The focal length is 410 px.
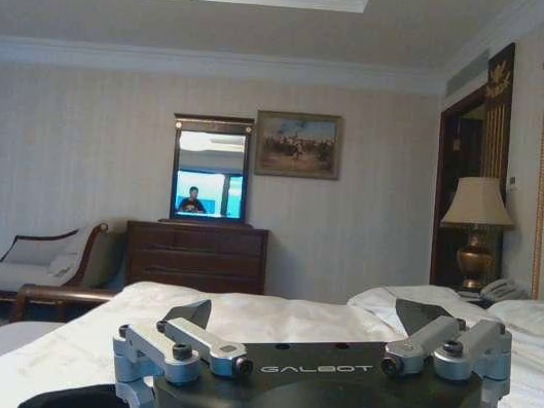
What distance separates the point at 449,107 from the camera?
3.59 metres

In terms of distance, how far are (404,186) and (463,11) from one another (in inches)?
61.01

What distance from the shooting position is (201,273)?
3284mm

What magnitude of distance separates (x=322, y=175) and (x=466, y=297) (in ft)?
6.17

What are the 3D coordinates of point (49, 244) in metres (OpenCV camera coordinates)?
(-2.020, 0.367, 3.707)

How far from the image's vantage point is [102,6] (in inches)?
122.60

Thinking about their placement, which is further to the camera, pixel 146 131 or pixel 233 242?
pixel 146 131

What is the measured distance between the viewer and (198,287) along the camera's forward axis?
327.6 centimetres

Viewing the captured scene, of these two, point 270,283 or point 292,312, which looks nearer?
point 292,312

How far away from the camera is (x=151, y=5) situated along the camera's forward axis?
305.5 cm

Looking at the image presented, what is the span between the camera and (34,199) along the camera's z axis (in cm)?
380.1

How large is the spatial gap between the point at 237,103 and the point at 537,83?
2415 mm

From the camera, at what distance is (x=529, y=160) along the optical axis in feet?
7.83

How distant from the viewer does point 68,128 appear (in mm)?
3828

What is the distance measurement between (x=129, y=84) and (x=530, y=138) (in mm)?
3314

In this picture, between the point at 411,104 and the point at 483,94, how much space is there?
86.7 cm

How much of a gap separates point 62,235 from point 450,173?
11.878 ft

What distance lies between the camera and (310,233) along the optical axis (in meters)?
3.79

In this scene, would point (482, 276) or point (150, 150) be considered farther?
point (150, 150)

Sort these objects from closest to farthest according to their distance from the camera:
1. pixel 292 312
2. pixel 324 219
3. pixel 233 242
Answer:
pixel 292 312 < pixel 233 242 < pixel 324 219

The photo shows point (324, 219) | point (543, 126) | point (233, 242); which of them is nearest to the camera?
point (543, 126)

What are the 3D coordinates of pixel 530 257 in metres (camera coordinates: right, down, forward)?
(1.495, 0.310, 2.287)

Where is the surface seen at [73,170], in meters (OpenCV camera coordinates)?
(-1.847, -0.315, 3.813)
